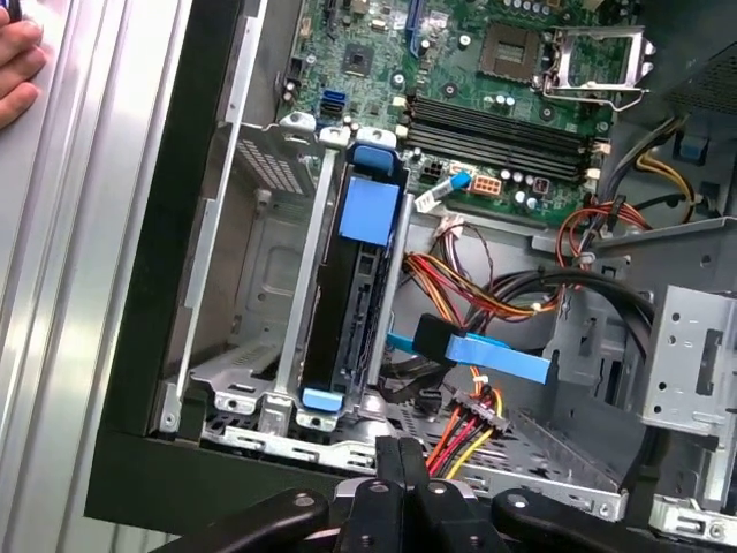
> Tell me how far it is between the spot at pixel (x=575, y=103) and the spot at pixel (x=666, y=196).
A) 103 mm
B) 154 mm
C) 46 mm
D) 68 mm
A) 103 mm
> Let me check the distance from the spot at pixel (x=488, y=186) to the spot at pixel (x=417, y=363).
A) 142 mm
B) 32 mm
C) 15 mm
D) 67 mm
A) 142 mm
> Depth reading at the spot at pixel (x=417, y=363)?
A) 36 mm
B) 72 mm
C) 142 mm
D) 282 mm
D) 282 mm
